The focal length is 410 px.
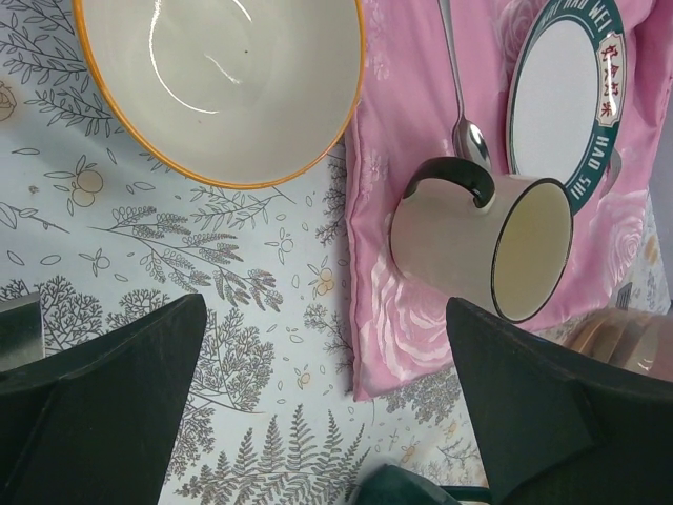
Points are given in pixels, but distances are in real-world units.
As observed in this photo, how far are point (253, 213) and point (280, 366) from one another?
100 mm

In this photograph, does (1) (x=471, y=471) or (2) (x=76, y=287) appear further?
(1) (x=471, y=471)

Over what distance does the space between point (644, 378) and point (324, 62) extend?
0.170 m

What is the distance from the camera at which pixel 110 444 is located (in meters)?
0.087

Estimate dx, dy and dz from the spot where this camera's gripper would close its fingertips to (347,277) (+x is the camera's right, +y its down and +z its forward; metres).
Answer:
(0.014, -0.004, 0.127)

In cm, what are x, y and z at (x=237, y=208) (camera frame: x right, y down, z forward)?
(-4.8, -2.5, 21.9)

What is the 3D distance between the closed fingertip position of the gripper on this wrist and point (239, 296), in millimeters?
96

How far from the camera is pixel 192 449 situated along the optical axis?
23.7 cm

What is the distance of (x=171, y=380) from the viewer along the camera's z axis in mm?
120

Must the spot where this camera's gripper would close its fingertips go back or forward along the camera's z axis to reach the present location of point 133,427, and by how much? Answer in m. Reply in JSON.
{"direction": "back", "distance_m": 0.053}

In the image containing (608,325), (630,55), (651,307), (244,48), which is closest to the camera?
(244,48)

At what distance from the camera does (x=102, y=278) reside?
188mm

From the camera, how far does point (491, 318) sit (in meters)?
0.118

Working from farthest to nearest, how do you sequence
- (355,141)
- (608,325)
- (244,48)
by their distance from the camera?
(608,325) → (355,141) → (244,48)

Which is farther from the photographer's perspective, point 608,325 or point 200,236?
point 608,325

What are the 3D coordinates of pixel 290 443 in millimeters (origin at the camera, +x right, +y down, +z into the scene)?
(-26, 128, 282)

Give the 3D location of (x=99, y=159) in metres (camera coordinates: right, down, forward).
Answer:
(-0.099, -0.042, 0.176)

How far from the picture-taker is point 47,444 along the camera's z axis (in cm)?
6.7

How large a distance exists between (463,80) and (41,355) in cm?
30.1

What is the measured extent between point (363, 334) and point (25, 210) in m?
0.193

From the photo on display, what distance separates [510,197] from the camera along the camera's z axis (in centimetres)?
22.0

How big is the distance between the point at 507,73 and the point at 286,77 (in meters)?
0.197

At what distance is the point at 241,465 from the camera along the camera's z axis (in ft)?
0.856

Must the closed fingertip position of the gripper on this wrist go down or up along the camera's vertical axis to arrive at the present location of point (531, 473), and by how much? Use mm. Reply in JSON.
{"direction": "down", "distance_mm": 29}

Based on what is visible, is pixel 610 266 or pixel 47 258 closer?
pixel 47 258

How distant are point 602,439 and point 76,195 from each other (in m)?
0.195

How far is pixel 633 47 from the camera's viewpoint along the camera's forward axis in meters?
0.430
